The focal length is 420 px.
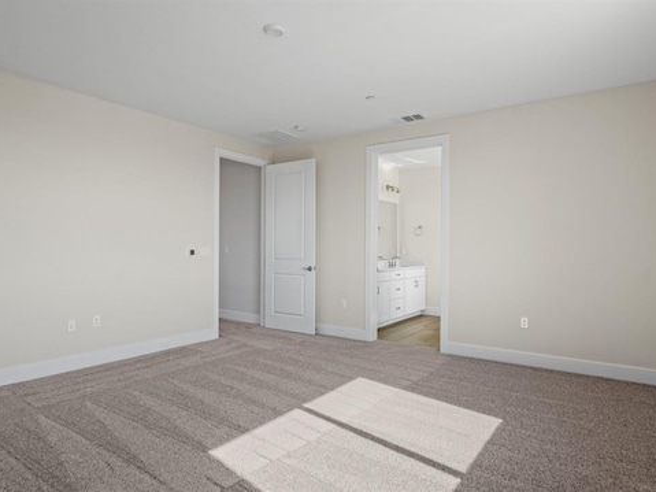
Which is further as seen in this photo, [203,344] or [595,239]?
[203,344]

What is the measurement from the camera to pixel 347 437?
2627 mm

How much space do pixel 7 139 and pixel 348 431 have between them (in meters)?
3.70

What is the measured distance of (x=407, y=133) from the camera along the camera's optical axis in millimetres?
5163

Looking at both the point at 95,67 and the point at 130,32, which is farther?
the point at 95,67

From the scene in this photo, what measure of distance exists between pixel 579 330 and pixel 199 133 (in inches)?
188

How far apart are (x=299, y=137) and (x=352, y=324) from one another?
263cm

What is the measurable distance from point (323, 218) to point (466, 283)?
2.15 metres

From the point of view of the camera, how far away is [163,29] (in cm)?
286

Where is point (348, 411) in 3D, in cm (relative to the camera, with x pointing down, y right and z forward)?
(120, 15, 305)

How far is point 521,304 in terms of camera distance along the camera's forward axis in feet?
14.3

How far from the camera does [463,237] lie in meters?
4.74

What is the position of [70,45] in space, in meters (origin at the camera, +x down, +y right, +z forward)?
(-1.49, -1.91, 3.10)

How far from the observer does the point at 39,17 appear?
2694 millimetres

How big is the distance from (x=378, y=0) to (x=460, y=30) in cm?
70

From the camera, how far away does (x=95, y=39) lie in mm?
2990

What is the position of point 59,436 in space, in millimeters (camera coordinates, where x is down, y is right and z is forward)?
(1182, -1666, 2585)

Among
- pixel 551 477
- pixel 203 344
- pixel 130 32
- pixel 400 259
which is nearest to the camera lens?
pixel 551 477

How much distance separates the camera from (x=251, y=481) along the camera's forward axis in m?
2.12

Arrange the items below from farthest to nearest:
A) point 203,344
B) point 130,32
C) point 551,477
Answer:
point 203,344
point 130,32
point 551,477

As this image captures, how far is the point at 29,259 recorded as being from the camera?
373cm

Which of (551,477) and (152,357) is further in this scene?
(152,357)

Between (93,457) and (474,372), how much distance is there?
3223 mm
